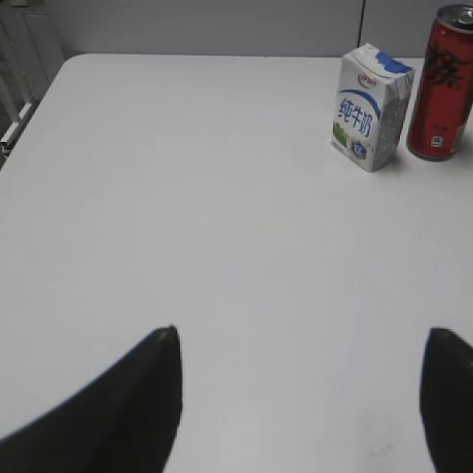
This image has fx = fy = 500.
Relative to my fingertips, how far to the side is the milk carton at (374, 81) in centimetres? Leave out the unit. Positive means right.
Answer:
7.0
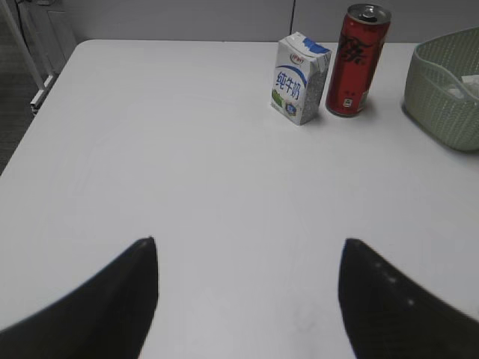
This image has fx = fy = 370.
Relative to my fingertips, how far to the side is the milk carton at (301, 59) in centimetres? Leave out the unit. Positive means right.
Answer:
7.0
